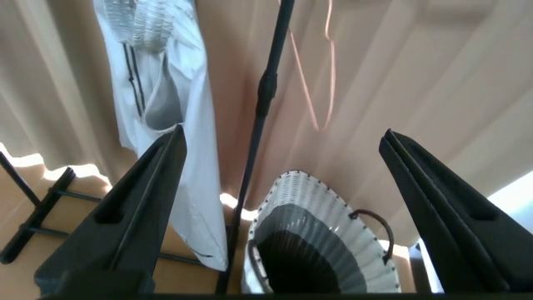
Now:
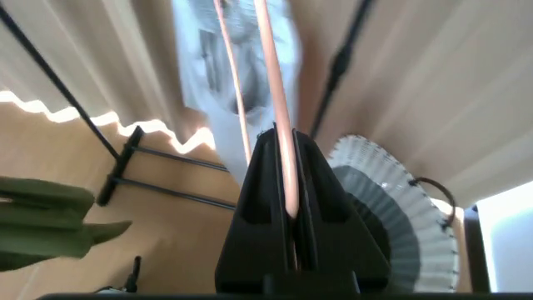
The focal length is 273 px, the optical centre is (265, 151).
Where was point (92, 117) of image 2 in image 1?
[12, 157]
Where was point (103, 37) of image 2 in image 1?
[29, 68]
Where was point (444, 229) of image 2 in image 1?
[385, 262]
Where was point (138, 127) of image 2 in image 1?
[68, 170]
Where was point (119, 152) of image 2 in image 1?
[41, 198]
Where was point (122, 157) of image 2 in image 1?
[43, 203]
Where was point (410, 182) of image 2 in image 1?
[350, 216]
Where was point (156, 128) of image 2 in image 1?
[89, 173]
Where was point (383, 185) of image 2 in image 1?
[327, 222]
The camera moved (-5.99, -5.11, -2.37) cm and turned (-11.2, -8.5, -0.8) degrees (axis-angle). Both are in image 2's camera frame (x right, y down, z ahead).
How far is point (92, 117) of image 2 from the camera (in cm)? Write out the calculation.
Same point in image 1: (12, 157)
Lens distortion: too large to triangulate
Depth by eye ~ 122.2 cm
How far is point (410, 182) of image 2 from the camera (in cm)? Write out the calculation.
Same point in image 1: (350, 216)
Lens distortion: small
With the camera's turn undone = (350, 216) rotated by (11.2, 8.5, 0.8) degrees = (393, 165)
Shift in x = 393 - 410 = -17 px
Pixels from centre = 393 - 265 = 128 px
Depth = (focal length * move right - pixels from centre * move ahead) / shift = (273 * (-5.99) - 128 * (-2.37)) / (-17) = (-1635.27 - (-303.36)) / (-17) = -1331.91 / (-17) = 78.3 cm
